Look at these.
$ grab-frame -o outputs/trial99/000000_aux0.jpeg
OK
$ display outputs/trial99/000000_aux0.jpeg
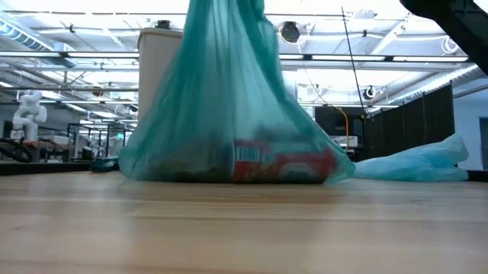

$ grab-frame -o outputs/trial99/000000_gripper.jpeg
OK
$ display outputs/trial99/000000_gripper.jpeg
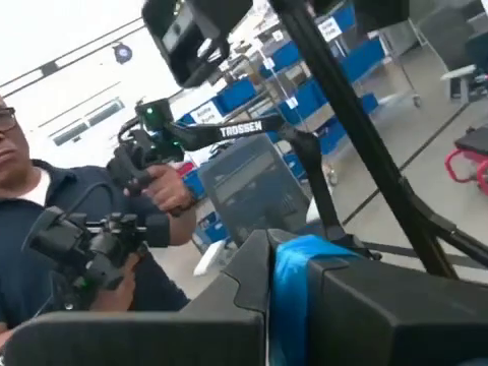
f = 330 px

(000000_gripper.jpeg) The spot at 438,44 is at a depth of 8.4 ft.
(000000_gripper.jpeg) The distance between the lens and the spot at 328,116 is 12.6 ft.
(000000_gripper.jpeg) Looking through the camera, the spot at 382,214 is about 8.6 ft away.
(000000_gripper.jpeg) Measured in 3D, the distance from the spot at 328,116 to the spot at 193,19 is 12.6 ft.
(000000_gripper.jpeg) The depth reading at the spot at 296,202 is 6.0 ft.
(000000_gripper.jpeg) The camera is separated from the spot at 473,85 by 8.1 ft.
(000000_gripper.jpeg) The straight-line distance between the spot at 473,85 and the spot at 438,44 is 1.3 ft.
